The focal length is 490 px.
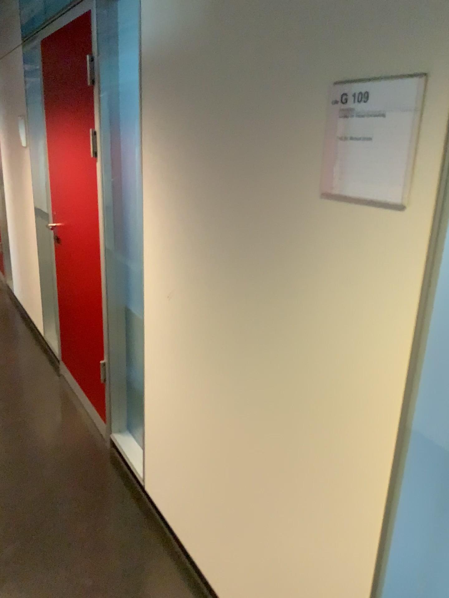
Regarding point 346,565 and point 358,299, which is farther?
point 346,565

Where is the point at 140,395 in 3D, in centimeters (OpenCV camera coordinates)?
(-41, 50, 242)

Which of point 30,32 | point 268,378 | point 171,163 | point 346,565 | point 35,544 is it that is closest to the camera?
point 346,565

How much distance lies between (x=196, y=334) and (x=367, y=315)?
74cm

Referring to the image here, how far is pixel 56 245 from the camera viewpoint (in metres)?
3.20

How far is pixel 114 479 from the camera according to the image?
240cm

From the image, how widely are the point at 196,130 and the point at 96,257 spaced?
1189 mm

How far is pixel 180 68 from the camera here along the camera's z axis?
59.5 inches

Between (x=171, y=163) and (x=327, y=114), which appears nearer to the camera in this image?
(x=327, y=114)

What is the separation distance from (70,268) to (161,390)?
3.79 feet

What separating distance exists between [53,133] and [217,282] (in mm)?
1996

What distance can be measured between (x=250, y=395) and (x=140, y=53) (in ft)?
4.02

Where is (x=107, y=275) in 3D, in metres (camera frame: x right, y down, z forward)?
(-0.57, -0.08, 2.44)

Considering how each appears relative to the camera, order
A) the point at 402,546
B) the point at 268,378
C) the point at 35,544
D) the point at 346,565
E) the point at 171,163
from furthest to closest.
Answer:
the point at 35,544
the point at 171,163
the point at 268,378
the point at 346,565
the point at 402,546

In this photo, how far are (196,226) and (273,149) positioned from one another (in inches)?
17.2

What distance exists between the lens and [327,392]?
1102 millimetres

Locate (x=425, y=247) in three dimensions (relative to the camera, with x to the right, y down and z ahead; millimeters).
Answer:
(341, -76, 833)

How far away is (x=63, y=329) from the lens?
303 cm

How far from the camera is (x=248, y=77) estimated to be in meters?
1.21

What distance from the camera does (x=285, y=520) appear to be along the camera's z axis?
1301 mm

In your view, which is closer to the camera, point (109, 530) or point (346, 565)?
point (346, 565)

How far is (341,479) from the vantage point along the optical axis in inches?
43.1

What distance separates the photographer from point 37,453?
256cm
